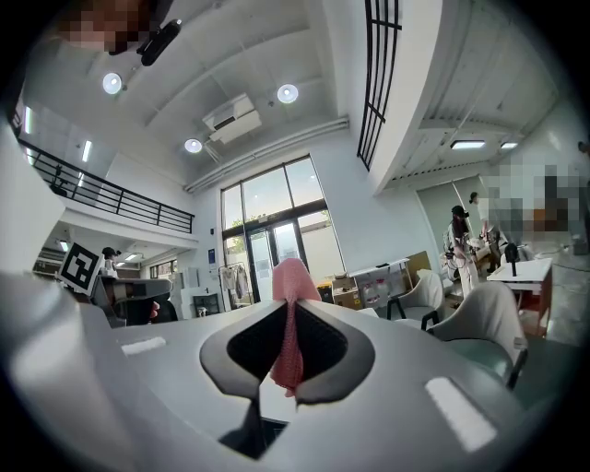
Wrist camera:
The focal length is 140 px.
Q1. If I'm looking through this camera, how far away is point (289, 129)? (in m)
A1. The camera is separated from point (289, 129) by 3.686 m.

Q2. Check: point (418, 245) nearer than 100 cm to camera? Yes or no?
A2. no

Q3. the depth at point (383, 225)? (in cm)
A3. The camera sees point (383, 225) at a depth of 275.0 cm.

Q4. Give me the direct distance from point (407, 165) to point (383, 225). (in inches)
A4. In the real scene, point (407, 165) and point (383, 225) are separated by 53.9 in, point to point.

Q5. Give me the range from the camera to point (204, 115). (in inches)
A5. Relative to the camera, point (204, 115) sits at a depth of 108.4 in.

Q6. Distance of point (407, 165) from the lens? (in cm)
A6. In this image, the depth of point (407, 165) is roughly 224.1 cm.

